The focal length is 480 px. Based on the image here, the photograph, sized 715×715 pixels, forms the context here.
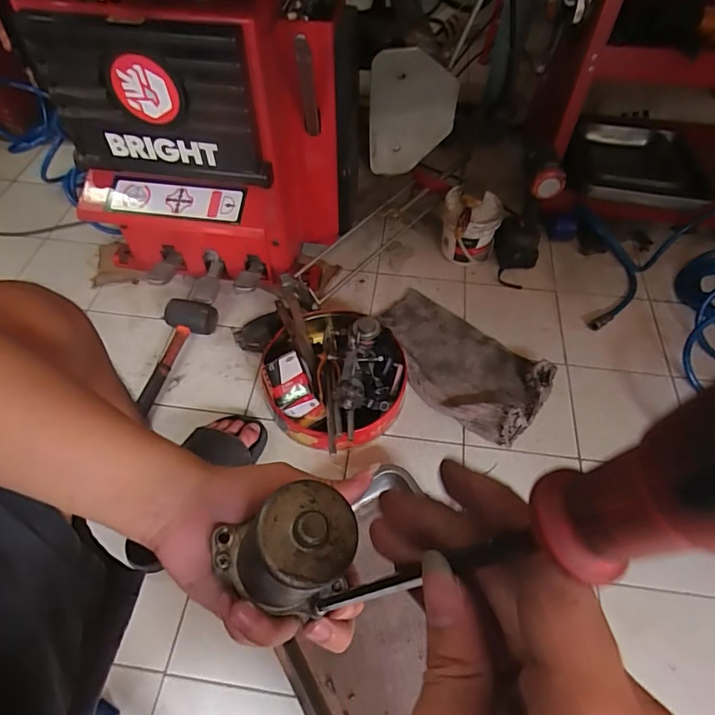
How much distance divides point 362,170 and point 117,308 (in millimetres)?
713

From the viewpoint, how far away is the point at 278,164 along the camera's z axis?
0.971 meters

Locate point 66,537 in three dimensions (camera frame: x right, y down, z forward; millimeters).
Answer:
(-230, 143, 383)

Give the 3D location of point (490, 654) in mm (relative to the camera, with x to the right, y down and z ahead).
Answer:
(40, 88, 144)

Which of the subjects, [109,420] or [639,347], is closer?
[109,420]

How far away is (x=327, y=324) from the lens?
973 millimetres

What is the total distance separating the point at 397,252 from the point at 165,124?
56.8cm

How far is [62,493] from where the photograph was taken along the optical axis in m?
0.285

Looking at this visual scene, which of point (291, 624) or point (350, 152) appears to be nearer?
point (291, 624)

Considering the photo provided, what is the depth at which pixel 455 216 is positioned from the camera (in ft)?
3.415

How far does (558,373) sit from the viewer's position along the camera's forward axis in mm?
929

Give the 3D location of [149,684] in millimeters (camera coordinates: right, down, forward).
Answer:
(-278, 436, 646)

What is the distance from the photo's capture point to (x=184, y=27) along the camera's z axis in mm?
653

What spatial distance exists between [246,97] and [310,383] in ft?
1.472

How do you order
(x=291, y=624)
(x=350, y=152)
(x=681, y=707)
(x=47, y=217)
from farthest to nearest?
(x=47, y=217) → (x=350, y=152) → (x=681, y=707) → (x=291, y=624)

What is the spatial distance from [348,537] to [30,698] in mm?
294

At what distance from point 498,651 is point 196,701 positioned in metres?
0.662

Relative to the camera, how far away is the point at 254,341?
949 millimetres

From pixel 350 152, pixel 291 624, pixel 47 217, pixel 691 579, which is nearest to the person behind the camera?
pixel 291 624

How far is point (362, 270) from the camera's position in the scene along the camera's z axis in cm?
107.5

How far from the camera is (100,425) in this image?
0.965 feet

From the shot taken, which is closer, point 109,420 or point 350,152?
point 109,420

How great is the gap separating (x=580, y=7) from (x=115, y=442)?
1.056 meters
